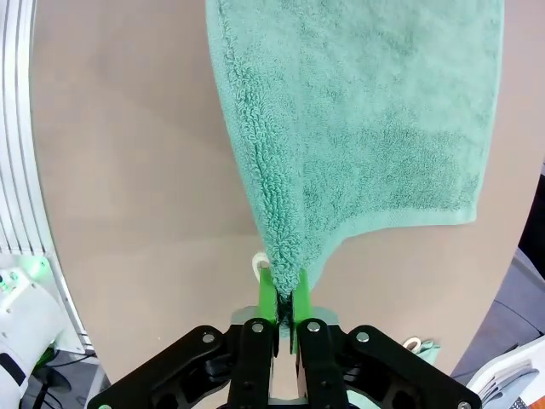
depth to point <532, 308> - 73.5 in
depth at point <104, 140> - 9.4 in
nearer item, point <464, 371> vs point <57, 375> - point <57, 375>
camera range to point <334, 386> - 3.0 in
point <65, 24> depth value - 7.5 in
